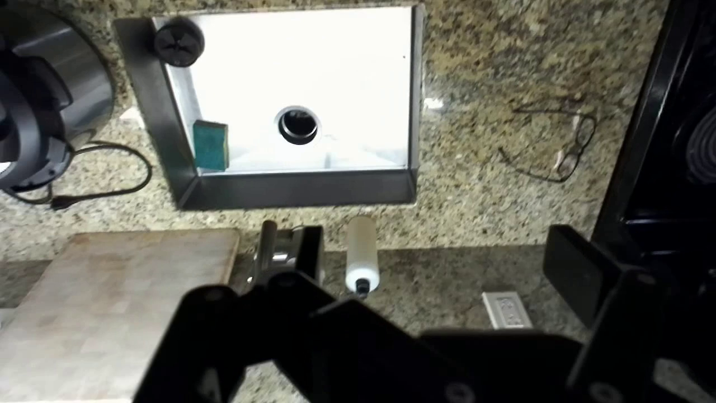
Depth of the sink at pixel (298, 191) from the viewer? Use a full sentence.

The sink at pixel (298, 191) sits 95.9 centimetres from the camera.

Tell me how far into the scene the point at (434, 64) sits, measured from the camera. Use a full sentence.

The point at (434, 64) is at a depth of 73.0 centimetres.

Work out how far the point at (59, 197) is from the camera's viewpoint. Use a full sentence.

The depth of the point at (59, 197) is 86.6 centimetres.

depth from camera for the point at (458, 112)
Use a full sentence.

In this image, the depth of the point at (458, 112) is roughly 78.2 centimetres.

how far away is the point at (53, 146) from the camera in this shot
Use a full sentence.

In this image, the depth of the point at (53, 146) is roughly 57.3 centimetres.

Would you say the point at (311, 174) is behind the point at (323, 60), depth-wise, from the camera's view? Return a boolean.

True

